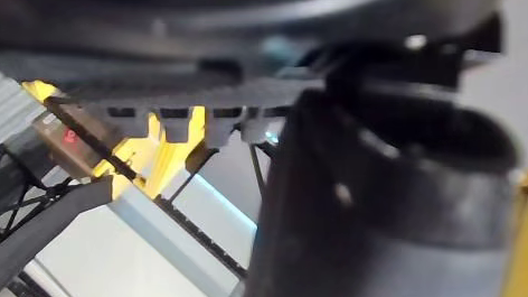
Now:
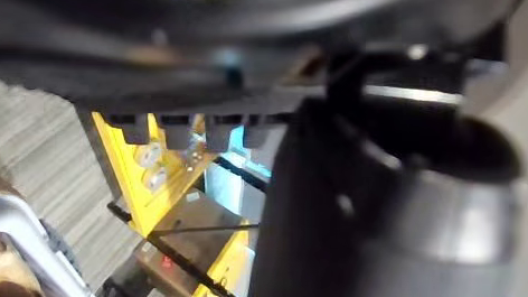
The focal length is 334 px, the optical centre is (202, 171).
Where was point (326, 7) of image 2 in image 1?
moved
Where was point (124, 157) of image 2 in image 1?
out of view
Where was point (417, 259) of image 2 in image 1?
moved
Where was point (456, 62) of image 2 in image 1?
on the gripper
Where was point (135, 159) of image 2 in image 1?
out of view
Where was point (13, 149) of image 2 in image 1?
out of view
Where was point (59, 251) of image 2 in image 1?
out of view
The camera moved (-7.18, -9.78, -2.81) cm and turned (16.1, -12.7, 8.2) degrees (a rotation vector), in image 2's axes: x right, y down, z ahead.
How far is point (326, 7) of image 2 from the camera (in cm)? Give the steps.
Same point in image 1: it moved, so can't triangulate
Estimated depth ≈ 4.3 cm
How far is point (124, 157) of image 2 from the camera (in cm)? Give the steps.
Same point in image 1: out of view, so can't triangulate
Estimated depth ≈ 97.1 cm
